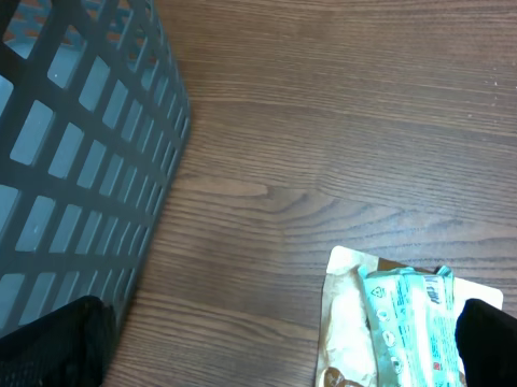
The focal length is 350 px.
Q: To measure how far the barcode near 433,286 is from the gripper, holding the tape's zero end at the barcode near 433,286, which way would the tape run as seen from the camera, right or left?
(A) left (B) right
A: (A)
Q: Would a rule saying the gripper must be to the right of the barcode near 433,286, in the camera's view, be satisfied?
(A) yes (B) no
A: (B)
Q: Placing a thin print of this photo face up on a lightbox and looking down, which side would the green packet near 409,296 appear on: right or left?
(A) right (B) left
A: (A)
